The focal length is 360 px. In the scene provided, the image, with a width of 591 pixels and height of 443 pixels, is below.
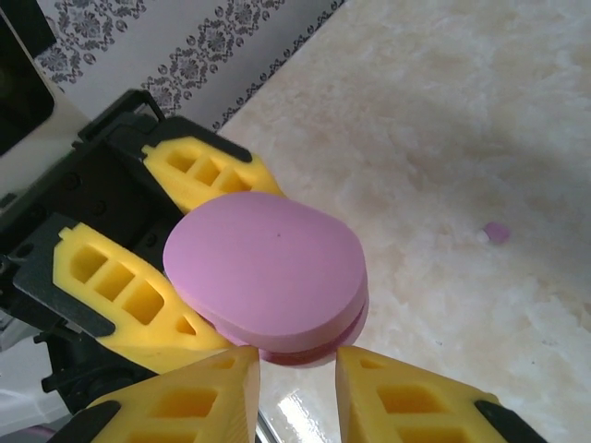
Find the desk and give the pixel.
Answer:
(443, 120)

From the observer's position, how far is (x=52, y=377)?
0.296 meters

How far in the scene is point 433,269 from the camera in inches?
14.02

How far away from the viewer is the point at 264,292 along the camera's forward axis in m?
0.090

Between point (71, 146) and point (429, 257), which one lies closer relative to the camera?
point (71, 146)

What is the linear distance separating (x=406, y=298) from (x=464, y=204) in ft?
0.371

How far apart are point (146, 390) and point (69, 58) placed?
0.532 metres

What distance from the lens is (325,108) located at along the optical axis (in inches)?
19.75

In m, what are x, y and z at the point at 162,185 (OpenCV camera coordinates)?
(-0.051, -0.015, 0.139)

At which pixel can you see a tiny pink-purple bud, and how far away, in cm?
(497,233), 34.4 cm

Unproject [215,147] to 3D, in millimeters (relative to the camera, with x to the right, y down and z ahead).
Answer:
(-30, -29, 136)

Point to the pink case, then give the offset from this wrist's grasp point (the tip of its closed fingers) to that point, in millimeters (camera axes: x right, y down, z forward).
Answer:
(263, 268), offset (-9, -24, 1)

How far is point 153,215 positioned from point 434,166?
325mm

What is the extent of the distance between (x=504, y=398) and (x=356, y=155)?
0.955 ft

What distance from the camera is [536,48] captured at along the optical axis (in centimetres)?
40.4

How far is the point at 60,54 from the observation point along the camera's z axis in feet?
1.486

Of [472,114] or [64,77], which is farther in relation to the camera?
[64,77]

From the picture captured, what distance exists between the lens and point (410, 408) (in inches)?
2.84

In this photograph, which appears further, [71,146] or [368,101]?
[368,101]

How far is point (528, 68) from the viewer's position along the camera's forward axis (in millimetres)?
398
